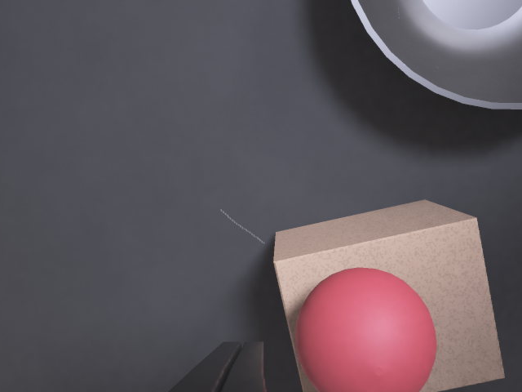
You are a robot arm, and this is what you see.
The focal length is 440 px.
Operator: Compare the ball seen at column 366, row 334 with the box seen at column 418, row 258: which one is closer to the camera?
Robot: The ball
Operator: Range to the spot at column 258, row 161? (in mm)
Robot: 259 mm
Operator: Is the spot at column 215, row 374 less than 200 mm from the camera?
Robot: Yes
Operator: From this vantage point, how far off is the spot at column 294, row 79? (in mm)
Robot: 253 mm
